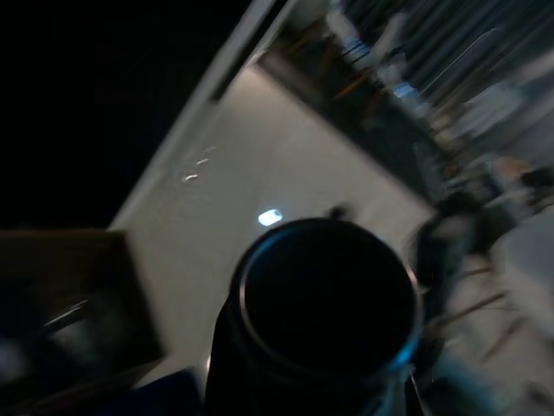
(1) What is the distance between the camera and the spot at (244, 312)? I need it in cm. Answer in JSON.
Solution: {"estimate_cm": 8.2}
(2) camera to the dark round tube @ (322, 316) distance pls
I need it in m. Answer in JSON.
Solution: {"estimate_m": 0.094}
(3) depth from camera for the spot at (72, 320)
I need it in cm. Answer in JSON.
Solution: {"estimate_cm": 71.9}
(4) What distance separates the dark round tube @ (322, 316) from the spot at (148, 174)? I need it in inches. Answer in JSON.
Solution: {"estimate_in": 27.4}
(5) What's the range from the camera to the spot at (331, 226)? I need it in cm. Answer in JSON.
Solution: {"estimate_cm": 9.7}
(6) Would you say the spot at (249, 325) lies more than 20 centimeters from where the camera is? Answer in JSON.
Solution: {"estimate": false}
